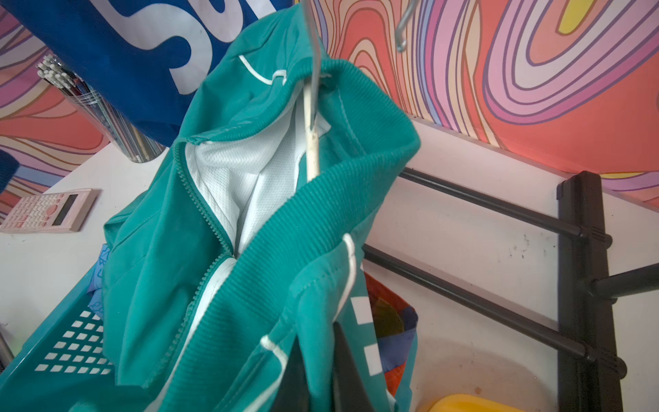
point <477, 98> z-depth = 44.9 centimetres
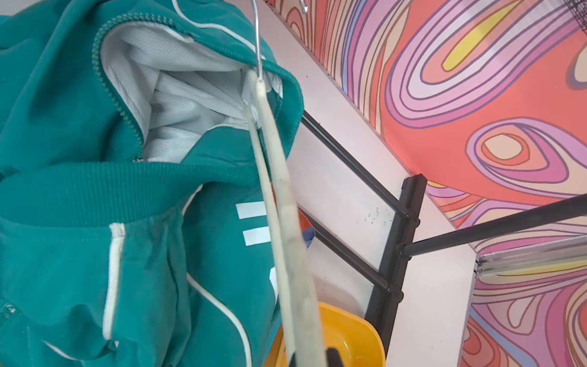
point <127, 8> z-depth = 19.9 centimetres
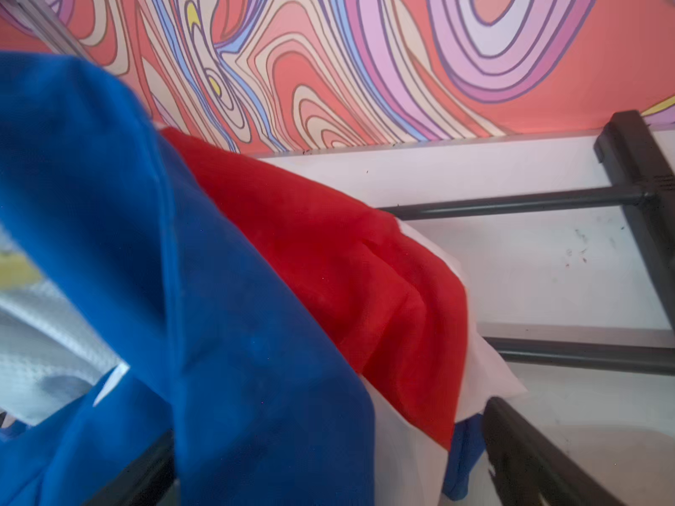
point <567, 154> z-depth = 36.5 centimetres
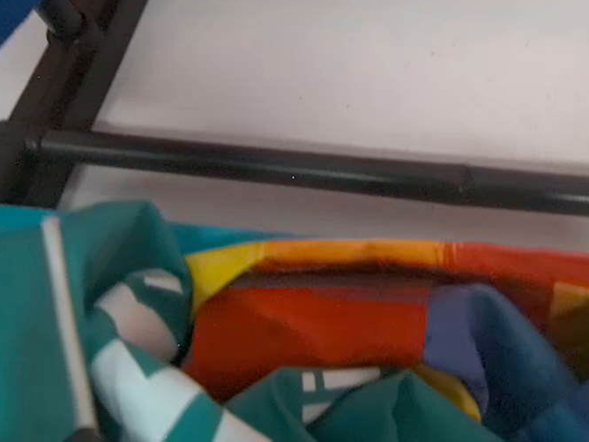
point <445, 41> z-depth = 37.0 centimetres
